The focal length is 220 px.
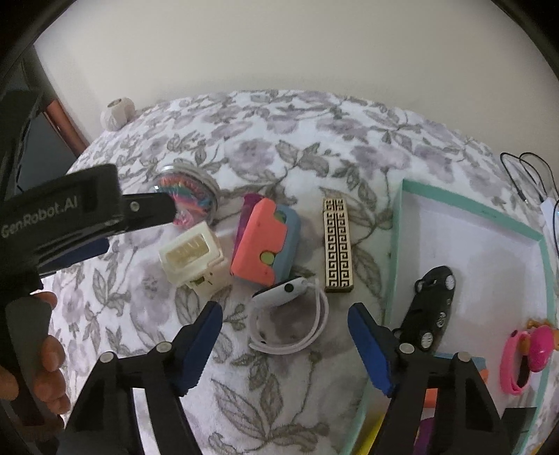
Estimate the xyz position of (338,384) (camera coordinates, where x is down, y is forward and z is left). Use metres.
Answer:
(0.100, 0.129, -0.040)

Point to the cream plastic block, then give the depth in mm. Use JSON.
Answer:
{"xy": [192, 257], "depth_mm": 160}

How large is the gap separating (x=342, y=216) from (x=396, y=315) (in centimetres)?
9.2

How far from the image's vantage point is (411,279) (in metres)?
0.153

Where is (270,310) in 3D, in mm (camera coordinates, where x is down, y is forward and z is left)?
(50, 161, 10)

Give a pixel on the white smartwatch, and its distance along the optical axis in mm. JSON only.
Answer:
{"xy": [288, 320], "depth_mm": 156}

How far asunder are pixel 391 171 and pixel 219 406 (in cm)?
28.1

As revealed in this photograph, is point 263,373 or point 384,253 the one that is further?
point 384,253

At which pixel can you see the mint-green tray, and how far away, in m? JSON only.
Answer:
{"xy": [394, 252], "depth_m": 0.147}

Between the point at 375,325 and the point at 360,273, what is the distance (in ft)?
0.261

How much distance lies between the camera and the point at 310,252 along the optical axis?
17.9 cm

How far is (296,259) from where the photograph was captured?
0.178 metres

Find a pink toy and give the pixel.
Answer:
[542, 348]

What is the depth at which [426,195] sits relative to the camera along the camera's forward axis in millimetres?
168

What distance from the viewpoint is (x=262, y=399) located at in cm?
13.0

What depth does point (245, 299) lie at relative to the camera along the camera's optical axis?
0.168m

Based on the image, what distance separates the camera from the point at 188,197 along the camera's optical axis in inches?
6.36

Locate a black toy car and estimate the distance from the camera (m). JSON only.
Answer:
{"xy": [433, 308], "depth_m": 0.113}

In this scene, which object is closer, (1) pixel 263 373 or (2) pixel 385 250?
(1) pixel 263 373

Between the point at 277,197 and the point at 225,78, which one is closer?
the point at 277,197

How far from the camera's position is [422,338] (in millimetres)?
102

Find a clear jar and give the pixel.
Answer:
(188, 194)

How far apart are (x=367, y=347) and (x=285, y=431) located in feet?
0.335
